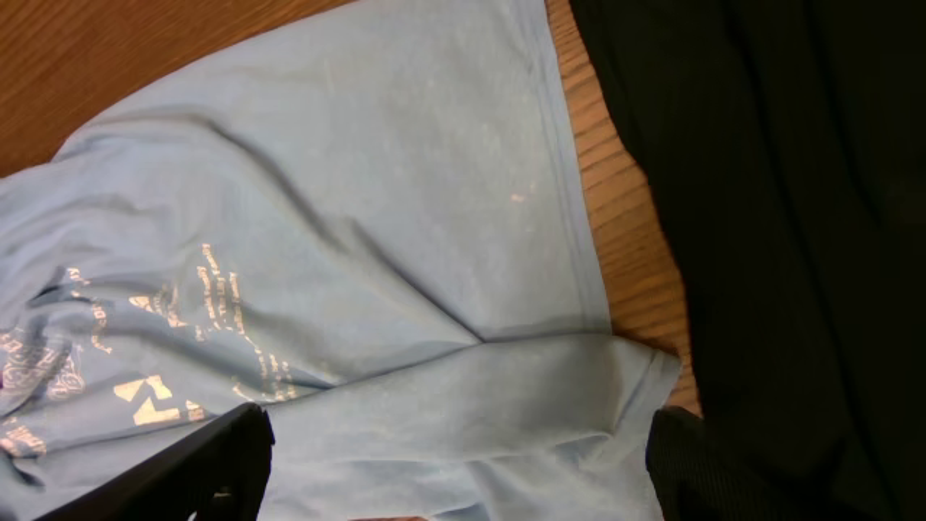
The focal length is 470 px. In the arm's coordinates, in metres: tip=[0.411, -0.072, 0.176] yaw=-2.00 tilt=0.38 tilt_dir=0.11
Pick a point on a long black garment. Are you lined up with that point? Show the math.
Long black garment: at (767, 89)
Spot straight below the gripper: (524, 287)
Gap right in the image ≈ 0.111 m
Gap up in the image ≈ 0.101 m
Image right, in the arm's axes = (cos(yaw), sin(yaw)) = (cos(-2.00), sin(-2.00)) = (-0.416, -0.909)
Image up, in the arm's axes = (-sin(yaw), cos(yaw)) = (0.909, -0.416)
Move = gap right · image right + gap up · image up = 0.111 · (-0.416, -0.909) + 0.101 · (0.909, -0.416) = (0.046, -0.143) m
Target = tip + move = (0.411, -0.072) + (0.046, -0.143) = (0.457, -0.215) m
Distance to move = √(0.046² + (-0.143)²) = 0.150 m
Lined up (within 0.02 m)? 0.150 ≥ 0.02, so no
